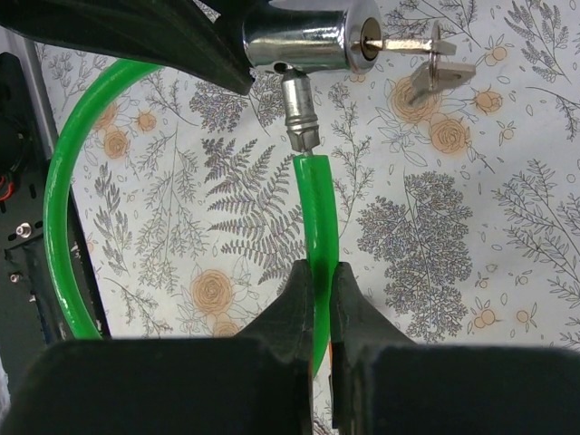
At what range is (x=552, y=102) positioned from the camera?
275mm

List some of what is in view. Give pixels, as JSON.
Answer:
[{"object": "green cable", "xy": [315, 208]}]

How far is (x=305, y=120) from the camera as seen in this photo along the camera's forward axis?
129mm

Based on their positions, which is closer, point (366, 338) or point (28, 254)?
point (366, 338)

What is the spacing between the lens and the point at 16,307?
416mm

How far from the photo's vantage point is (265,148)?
346 mm

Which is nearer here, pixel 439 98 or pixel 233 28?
pixel 233 28

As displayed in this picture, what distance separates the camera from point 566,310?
263 mm

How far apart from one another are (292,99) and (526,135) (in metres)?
0.233

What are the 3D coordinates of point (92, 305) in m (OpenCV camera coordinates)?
(-0.188, 0.085, 0.393)

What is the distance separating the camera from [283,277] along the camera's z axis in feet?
1.093

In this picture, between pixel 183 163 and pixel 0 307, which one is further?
pixel 0 307

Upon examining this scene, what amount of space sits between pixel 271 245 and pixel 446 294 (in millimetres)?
148

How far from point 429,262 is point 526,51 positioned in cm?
17.8

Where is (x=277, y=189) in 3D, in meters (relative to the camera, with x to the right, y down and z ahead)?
(-0.010, -0.024, 0.340)

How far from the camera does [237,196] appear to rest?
0.351 m

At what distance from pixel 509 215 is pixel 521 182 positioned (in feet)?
0.086

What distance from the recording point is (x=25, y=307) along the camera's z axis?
41.3 centimetres
